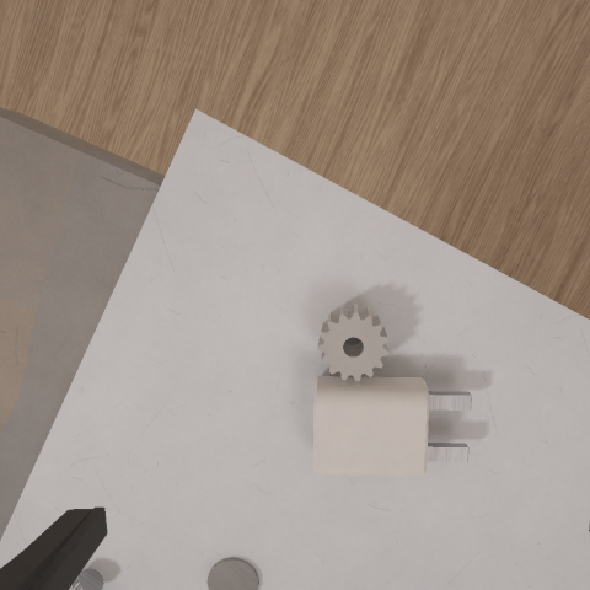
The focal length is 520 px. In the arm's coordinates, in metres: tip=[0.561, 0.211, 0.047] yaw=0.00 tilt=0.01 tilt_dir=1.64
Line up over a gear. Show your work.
Gear: pixel (357, 353)
Where the gripper would land: (345, 355)
Error right in the image ≈ 0.004 m
Error up in the image ≈ 0.000 m
Image right, in the arm's axes = (cos(yaw), sin(yaw)) = (cos(0.00), sin(0.00)) = (1.000, 0.000)
Image up, in the arm's axes = (-sin(yaw), cos(yaw)) = (0.000, 1.000)
Move = error right × image right + error up × image up = 0.004 × (1.000, 0.000) + 0.000 × (0.000, 1.000) = (0.004, 0.000) m
Target = tip + move = (0.561, 0.211) + (0.004, 0.000) = (0.565, 0.211) m
Length of the move = √(0.004² + 0.000²) = 0.004 m
Lined up to begin with (within 0.02 m)? 0.004 < 0.02, so yes
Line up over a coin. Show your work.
Coin: pixel (232, 575)
Where the gripper would land: (345, 355)
Error right in the image ≈ -0.052 m
Error up in the image ≈ -0.105 m
Image right, in the arm's axes = (cos(yaw), sin(yaw)) = (cos(0.00), sin(0.00)) = (1.000, 0.000)
Image up, in the arm's axes = (-sin(yaw), cos(yaw)) = (0.000, 1.000)
Move = error right × image right + error up × image up = -0.052 × (1.000, 0.000) + (-0.105) × (0.000, 1.000) = (-0.052, -0.105) m
Target = tip + move = (0.561, 0.211) + (-0.052, -0.105) = (0.509, 0.106) m
Length of the move = √((-0.052)² + (-0.105)²) = 0.117 m
Lined up to begin with (within 0.02 m)? 0.117 ≥ 0.02, so no
